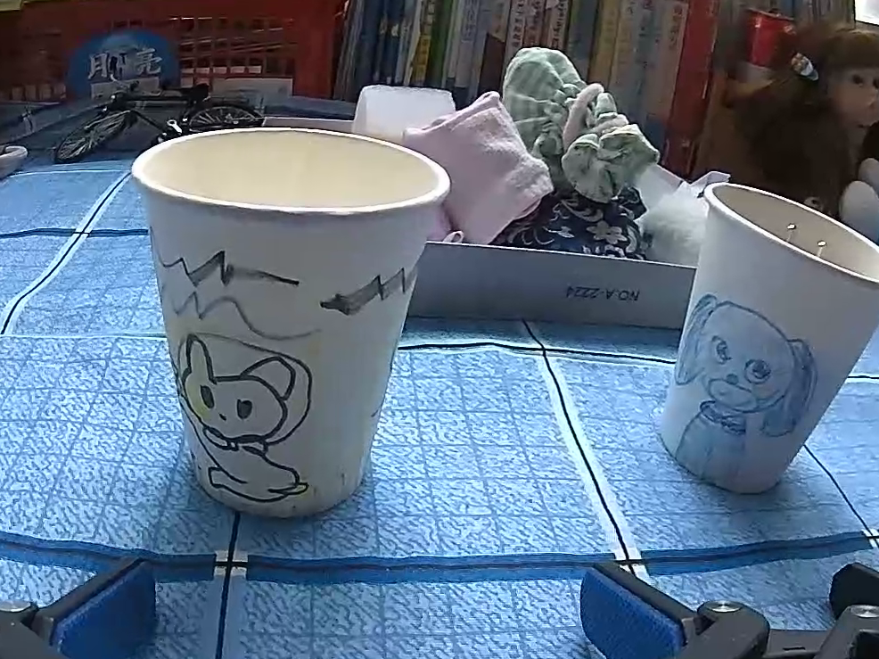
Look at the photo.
Question: Where in the image do you see the red crate, and how far from the camera (in inches)?
Answer: [242, 19], 19 inches

Question: Point to a shallow white box, then give the depth in inches.
Answer: [545, 285], 11 inches

Question: Where in the image can you see the green checked cloth?
Answer: [571, 111]

Question: The drawn paper cup located at [278, 317], length end to end? Reply in plain English.
Answer: The maximum extent of the drawn paper cup located at [278, 317] is roughly 4 inches.

